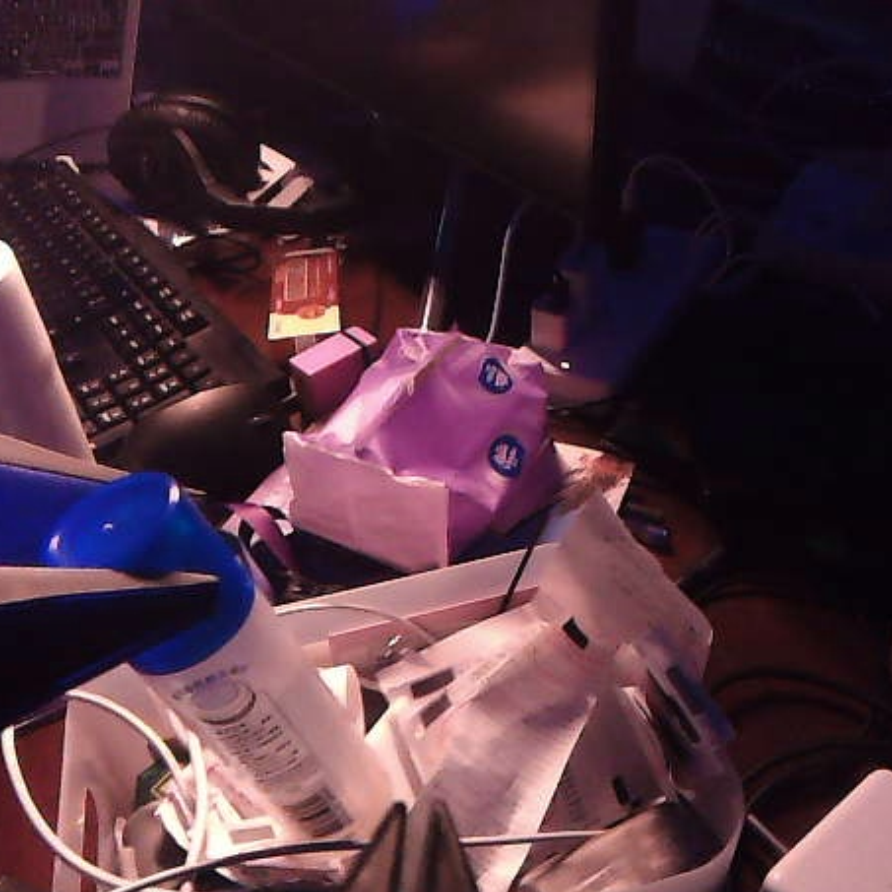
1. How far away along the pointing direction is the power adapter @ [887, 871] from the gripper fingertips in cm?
14.9
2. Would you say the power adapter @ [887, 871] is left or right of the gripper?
right
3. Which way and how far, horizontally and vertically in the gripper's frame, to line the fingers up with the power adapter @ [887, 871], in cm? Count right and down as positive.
15.0, 22.2
